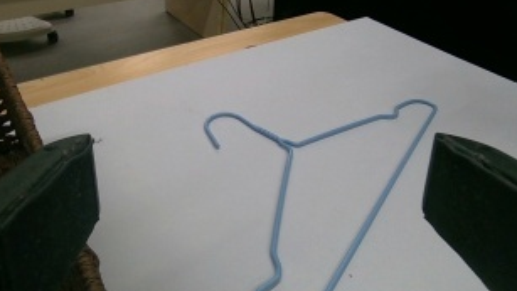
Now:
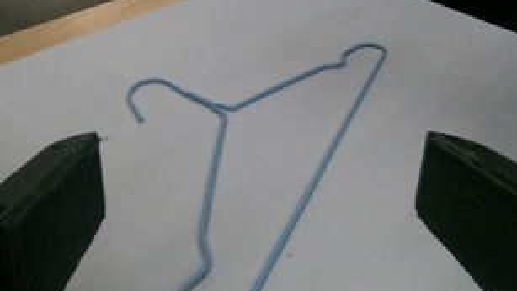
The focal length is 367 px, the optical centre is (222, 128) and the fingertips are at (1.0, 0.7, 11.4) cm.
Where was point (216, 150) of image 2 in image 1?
[284, 180]
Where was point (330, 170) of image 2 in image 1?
[387, 206]
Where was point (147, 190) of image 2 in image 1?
[223, 207]
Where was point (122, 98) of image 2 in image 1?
[200, 127]
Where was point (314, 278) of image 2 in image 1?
out of view
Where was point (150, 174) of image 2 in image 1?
[226, 194]
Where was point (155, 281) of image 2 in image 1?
[233, 283]
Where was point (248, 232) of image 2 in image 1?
[313, 251]
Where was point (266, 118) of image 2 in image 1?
[327, 156]
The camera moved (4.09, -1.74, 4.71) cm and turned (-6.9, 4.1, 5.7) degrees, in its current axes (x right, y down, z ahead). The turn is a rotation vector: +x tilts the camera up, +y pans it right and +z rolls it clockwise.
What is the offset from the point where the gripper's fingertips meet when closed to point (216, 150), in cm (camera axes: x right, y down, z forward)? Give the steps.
Match in image 1: (284, 180)
Lens distortion: small
Corrected for the turn = (284, 180) rotated by (6.9, -4.1, -5.7) degrees = (259, 130)
Parallax in x = 259 - 216 = 43 px
Pixels from centre = 259 - 222 = 37 px
Depth = (focal length × move right - pixels from centre × move ahead) / parallax = (367 × 4.09 - 37 × 4.71) / 43 = (1501.03 - 174.27) / 43 = 1326.76 / 43 = 30.9 cm
Right of the camera = (x - centre x) × depth / focal length = (216 - 222) × 30.9 / 367 = -0.5 cm
Down from the camera = (y - centre y) × depth / focal length = (150 - 128) × 30.9 / 367 = 1.9 cm
Offset = (right, down, depth) - fingertips = (-0.5, 1.9, 30.9) - (1.0, 0.7, 11.4) = (-1.5, 1.2, 19.5) cm
Between the fingers? no
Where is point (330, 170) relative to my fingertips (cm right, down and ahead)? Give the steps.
Match in image 1: (387, 206)
Lens distortion: small
Corrected for the turn = (387, 206) rotated by (6.9, -4.1, -5.7) degrees = (359, 145)
Parallax in x = 359 - 330 = 29 px
Pixels from centre = 359 - 222 = 137 px
Depth = (focal length × move right - pixels from centre × move ahead) / parallax = (367 × 4.09 - 137 × 4.71) / 29 = (1501.03 - 645.27) / 29 = 855.76 / 29 = 29.5 cm
Right of the camera = (x - centre x) × depth / focal length = (330 - 222) × 29.5 / 367 = 8.7 cm
Down from the camera = (y - centre y) × depth / focal length = (170 - 128) × 29.5 / 367 = 3.4 cm
Offset = (right, down, depth) - fingertips = (8.7, 3.4, 29.5) - (1.0, 0.7, 11.4) = (7.7, 2.7, 18.1) cm
Between the fingers? no
